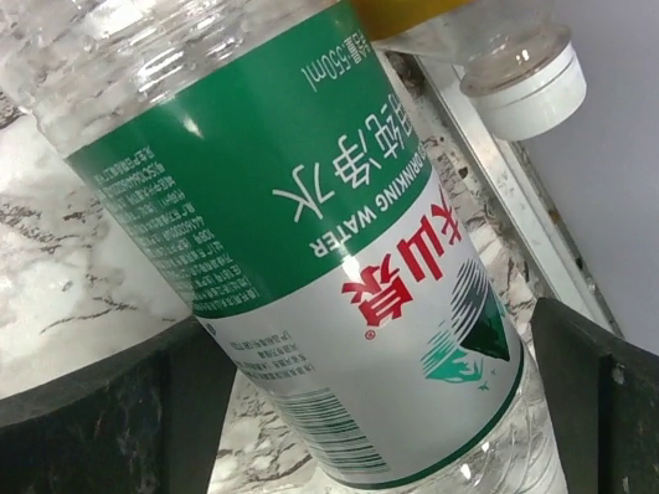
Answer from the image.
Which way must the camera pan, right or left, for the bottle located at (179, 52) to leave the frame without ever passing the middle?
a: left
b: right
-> b
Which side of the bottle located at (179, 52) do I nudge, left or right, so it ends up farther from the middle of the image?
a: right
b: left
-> a
